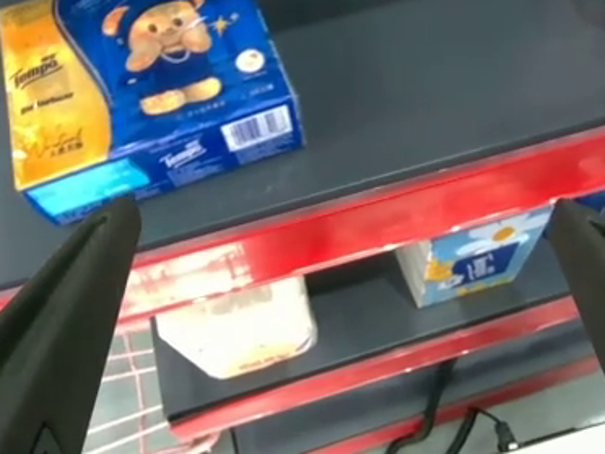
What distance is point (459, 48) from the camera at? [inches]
13.9 inches
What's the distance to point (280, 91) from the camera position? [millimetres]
290 millimetres
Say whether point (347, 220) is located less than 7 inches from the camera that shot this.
no
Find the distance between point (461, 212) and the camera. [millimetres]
335 millimetres
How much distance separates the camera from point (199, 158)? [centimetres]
30.8 centimetres
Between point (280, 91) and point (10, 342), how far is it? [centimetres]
22.8 centimetres
